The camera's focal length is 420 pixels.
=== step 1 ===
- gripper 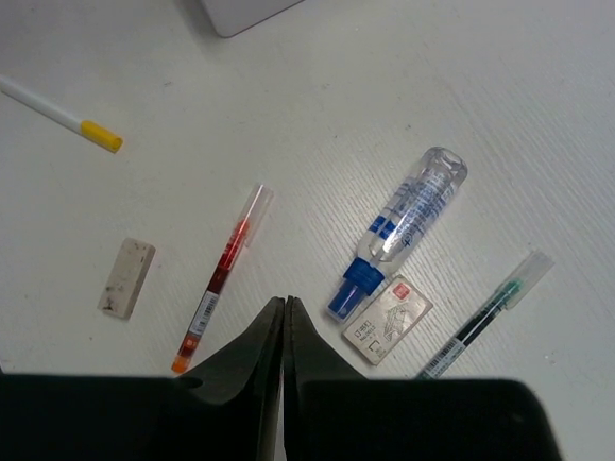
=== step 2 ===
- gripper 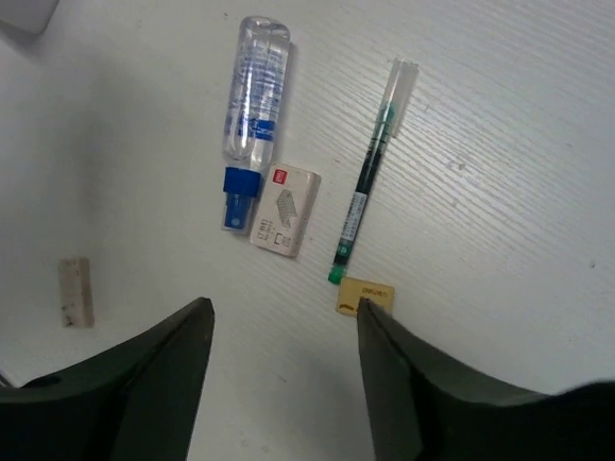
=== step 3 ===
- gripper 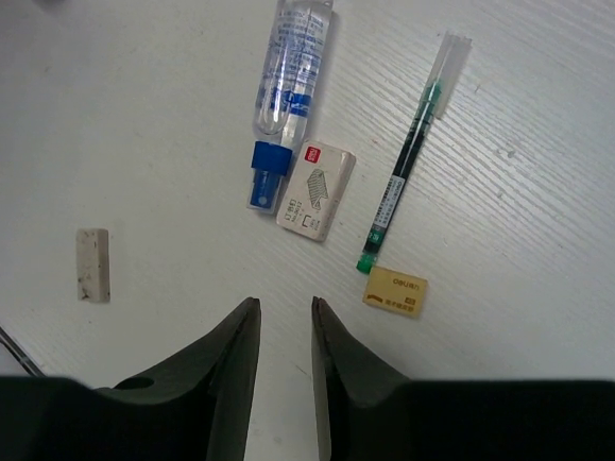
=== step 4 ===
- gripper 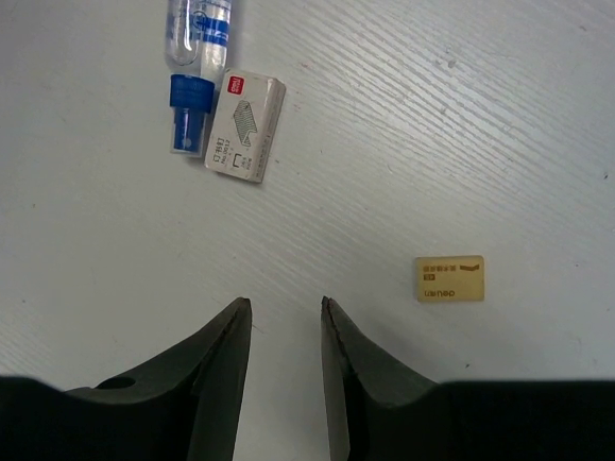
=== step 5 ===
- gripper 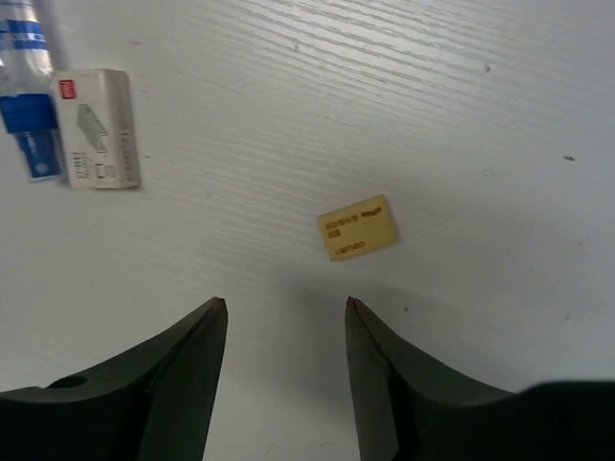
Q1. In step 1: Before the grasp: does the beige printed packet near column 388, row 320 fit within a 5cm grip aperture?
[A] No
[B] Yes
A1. B

